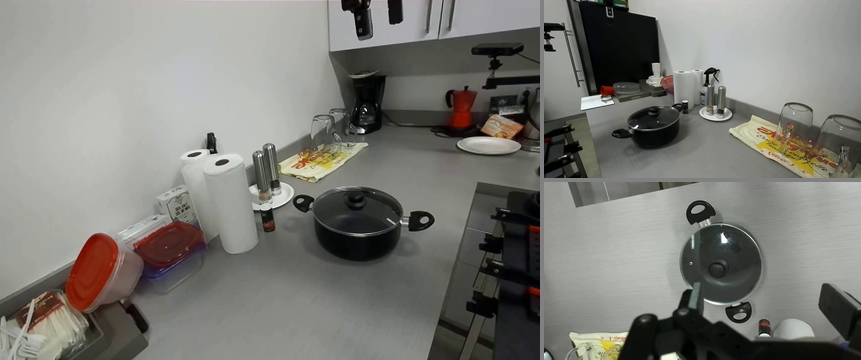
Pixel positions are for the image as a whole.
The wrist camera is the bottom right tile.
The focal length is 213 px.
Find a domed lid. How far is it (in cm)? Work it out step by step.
Pixel: (725, 251)
Edges: (690, 236), (755, 289)
Size in the image = √((755 − 690)² + (289 − 236)²) = 84 px
True size ≈ 24.8 cm
Depth = focal length × true size / size in the image = 213 × 24.8 / 84 = 62.9 cm
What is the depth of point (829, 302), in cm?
14.9
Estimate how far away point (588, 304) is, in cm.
92.7
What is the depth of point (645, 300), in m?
0.857
